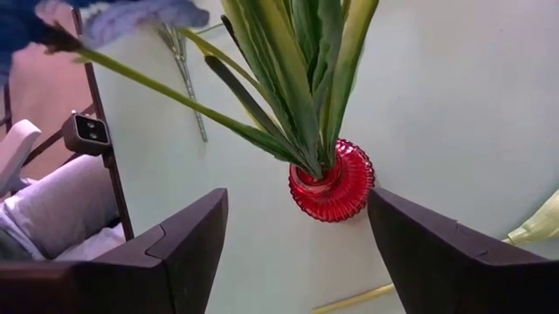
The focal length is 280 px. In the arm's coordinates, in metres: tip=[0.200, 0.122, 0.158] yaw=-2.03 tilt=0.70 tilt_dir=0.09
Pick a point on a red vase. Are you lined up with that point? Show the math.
Red vase: at (330, 197)
Spot straight below the gripper: (343, 209)
Gap right in the picture: about -0.007 m
Gap up in the picture: about 0.007 m
Picture right, in the arm's axes = (cos(yaw), sin(yaw)) = (cos(-2.03), sin(-2.03)) = (-0.443, -0.896)
Picture up, in the arm's axes = (-sin(yaw), cos(yaw)) = (0.896, -0.443)
Move = gap right * picture right + gap up * picture up = -0.007 * (-0.443, -0.896) + 0.007 * (0.896, -0.443) = (0.009, 0.003) m
New position = tip + move = (0.200, 0.122) + (0.009, 0.003) = (0.209, 0.125) m
Distance to move = sqrt(0.009^2 + 0.003^2) = 0.009 m
Lined up (within 0.02 m)? 0.009 < 0.02, so yes
